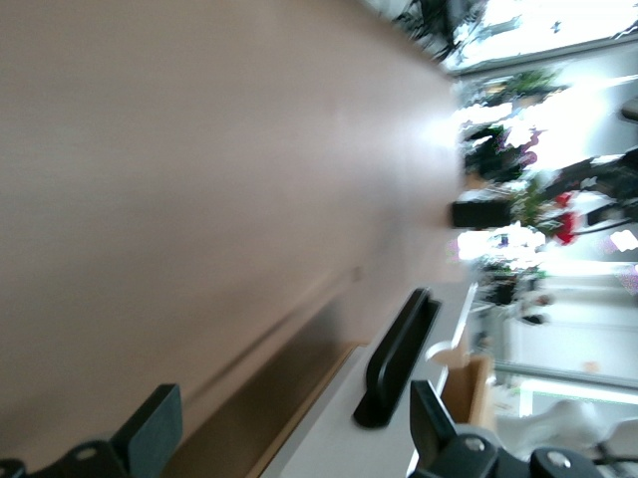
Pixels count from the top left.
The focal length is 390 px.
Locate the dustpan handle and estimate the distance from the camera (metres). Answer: I can't tell, because I don't see any dustpan handle.
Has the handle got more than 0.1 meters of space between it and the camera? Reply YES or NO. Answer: YES
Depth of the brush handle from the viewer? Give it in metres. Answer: I can't spot any brush handle.
